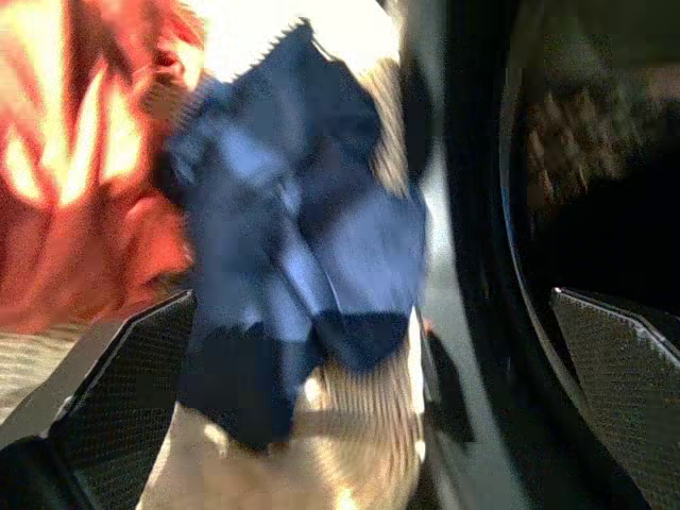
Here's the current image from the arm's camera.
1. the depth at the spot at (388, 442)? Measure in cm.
Approximately 20.7 cm.
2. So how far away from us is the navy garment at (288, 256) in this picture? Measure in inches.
It's 8.0 in away.
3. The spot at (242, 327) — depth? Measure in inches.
I'd estimate 7.9 in.
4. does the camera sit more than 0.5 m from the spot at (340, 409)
No
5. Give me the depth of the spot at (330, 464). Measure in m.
The spot at (330, 464) sits about 0.210 m away.
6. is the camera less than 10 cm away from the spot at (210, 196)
No
